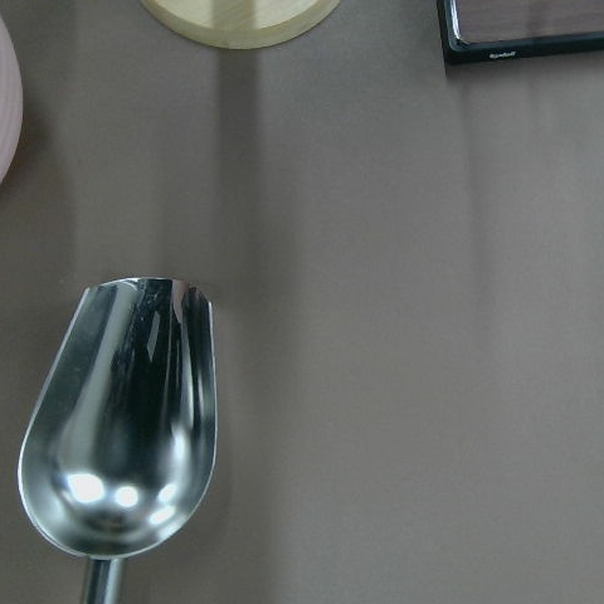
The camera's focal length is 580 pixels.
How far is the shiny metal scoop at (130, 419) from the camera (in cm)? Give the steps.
True span ≈ 14.7 cm
Edge pixels: (82, 555), (181, 281)
Span in pixels = √((181 - 82)² + (555 - 281)²) = 291 px
Depth = focal length × true span / span in pixels = 580 × 14.7 / 291 = 29.3 cm
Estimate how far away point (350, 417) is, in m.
0.34
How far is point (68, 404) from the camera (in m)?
0.29
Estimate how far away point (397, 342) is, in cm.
34.7
